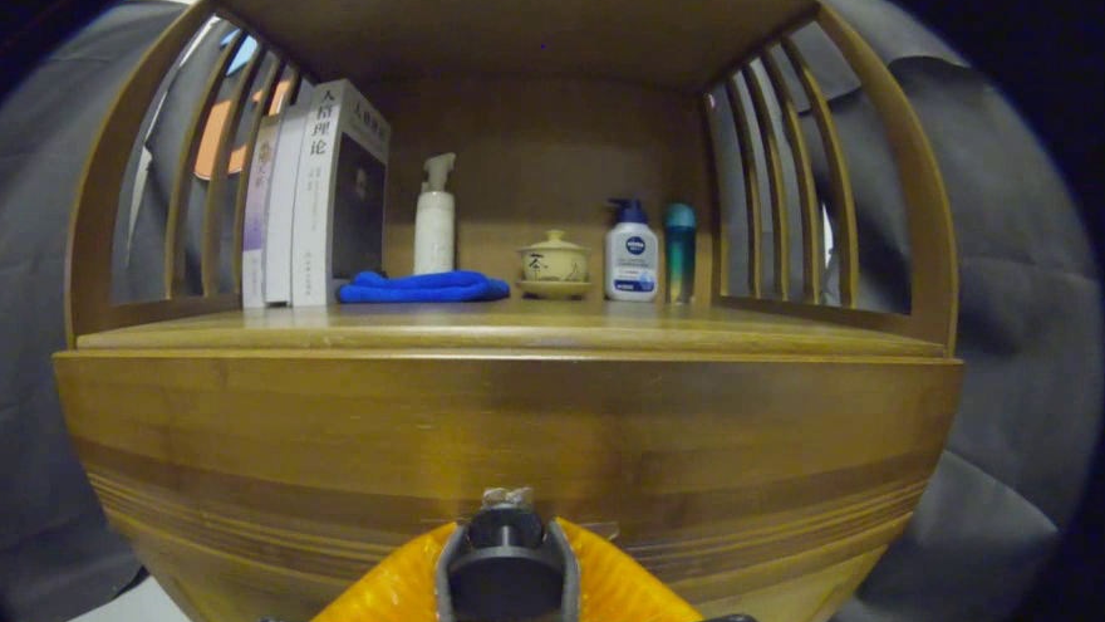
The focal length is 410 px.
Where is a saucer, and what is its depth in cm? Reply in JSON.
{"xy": [554, 290], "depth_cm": 40.2}
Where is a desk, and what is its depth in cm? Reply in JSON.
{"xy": [514, 332], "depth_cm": 12.7}
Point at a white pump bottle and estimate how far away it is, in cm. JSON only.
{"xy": [632, 253], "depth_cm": 42.7}
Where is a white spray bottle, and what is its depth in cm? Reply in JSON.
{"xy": [435, 218], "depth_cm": 41.4}
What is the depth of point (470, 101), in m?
0.419
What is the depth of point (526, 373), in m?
0.123
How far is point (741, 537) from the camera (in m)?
0.137
